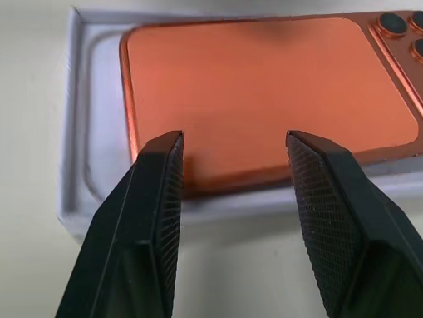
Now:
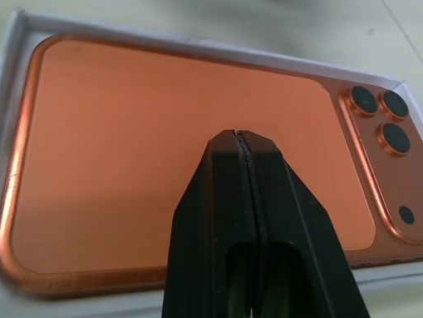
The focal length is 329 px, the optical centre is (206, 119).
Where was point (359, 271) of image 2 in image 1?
hidden
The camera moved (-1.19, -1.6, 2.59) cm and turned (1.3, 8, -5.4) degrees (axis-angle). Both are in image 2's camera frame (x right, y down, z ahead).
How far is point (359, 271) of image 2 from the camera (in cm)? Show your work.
Same point in image 1: hidden, so can't triangulate
Estimated depth ≈ 12.0 cm
